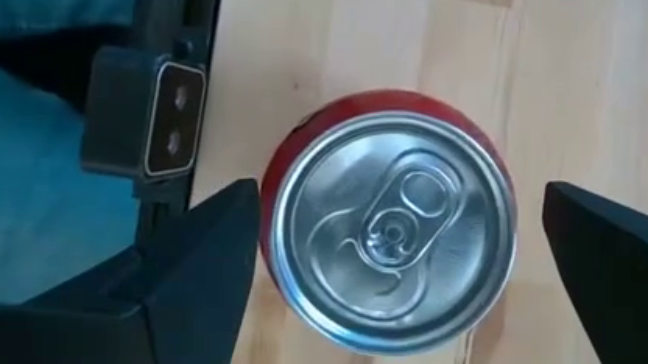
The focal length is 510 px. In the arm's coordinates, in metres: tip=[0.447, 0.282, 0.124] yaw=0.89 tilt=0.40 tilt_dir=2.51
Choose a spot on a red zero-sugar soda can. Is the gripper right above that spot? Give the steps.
Red zero-sugar soda can: pixel (388, 221)
Spot straight below the gripper: (414, 199)
Offset right in the image ≈ -0.005 m
Offset up in the image ≈ -0.004 m
Image right, in the arm's axes = (cos(yaw), sin(yaw)) = (cos(0.89), sin(0.89)) = (0.629, 0.777)
Image up, in the arm's axes = (-sin(yaw), cos(yaw)) = (-0.777, 0.629)
Move = offset right · image right + offset up · image up = -0.005 · (0.629, 0.777) + (-0.004) · (-0.777, 0.629) = (0.000, -0.006) m
New position = tip + move = (0.447, 0.282) + (0.000, -0.006) = (0.447, 0.276) m
Distance to move = √(0.000² + (-0.006)²) = 0.006 m
Lined up (within 0.02 m)? 0.006 < 0.02, so yes
